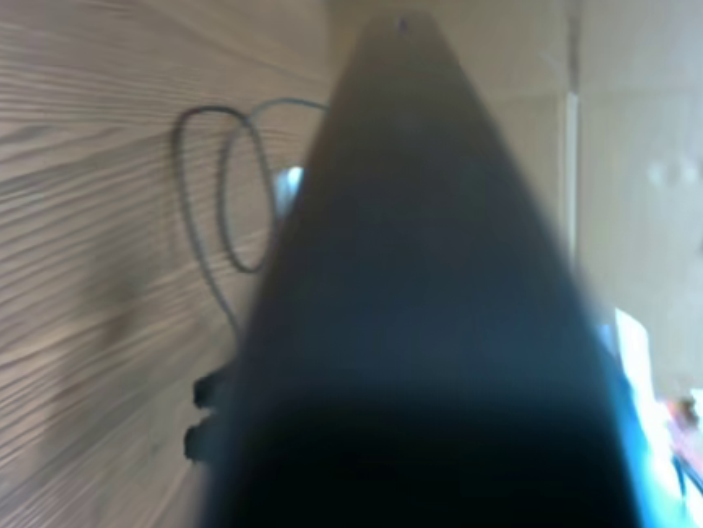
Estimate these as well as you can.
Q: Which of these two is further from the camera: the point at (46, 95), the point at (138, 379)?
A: the point at (138, 379)
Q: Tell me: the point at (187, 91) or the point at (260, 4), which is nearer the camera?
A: the point at (187, 91)
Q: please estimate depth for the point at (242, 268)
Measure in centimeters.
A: 58.4 centimeters
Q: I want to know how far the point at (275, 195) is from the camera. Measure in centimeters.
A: 68.9 centimeters
